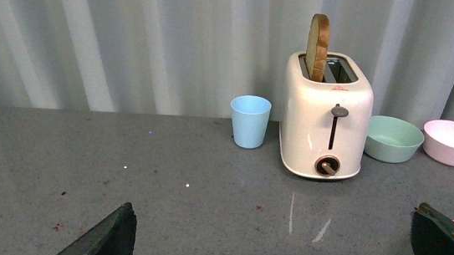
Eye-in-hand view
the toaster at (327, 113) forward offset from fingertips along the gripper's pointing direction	37.8 centimetres
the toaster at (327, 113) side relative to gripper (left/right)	right
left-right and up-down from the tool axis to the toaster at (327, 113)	right: 11.9 centimetres, then down: 13.8 centimetres
